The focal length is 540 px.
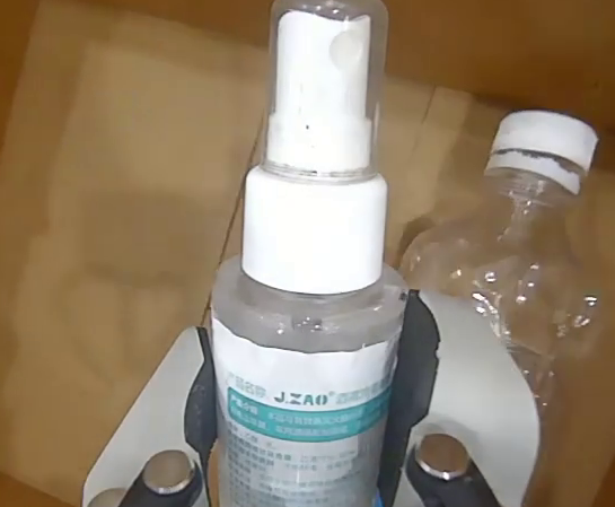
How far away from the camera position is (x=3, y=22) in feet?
0.784

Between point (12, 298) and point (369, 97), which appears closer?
point (369, 97)

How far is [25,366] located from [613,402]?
0.818ft

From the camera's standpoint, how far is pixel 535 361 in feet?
0.472

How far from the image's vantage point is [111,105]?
0.241 m

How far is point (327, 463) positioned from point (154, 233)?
0.532ft

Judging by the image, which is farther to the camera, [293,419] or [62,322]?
[62,322]

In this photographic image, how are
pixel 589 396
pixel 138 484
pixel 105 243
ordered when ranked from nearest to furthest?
pixel 138 484 → pixel 589 396 → pixel 105 243

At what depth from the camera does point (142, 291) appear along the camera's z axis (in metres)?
0.234

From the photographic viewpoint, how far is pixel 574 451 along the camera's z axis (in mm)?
194

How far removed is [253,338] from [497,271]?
94 mm

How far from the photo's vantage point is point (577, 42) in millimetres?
155

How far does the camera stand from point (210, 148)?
0.231 metres

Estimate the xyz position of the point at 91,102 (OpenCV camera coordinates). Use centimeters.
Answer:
(-9.4, -6.4, 24.3)

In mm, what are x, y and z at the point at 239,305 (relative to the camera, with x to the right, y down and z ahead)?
(-13, 9, 95)

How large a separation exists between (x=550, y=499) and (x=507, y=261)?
104mm

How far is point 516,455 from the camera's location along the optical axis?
0.274ft
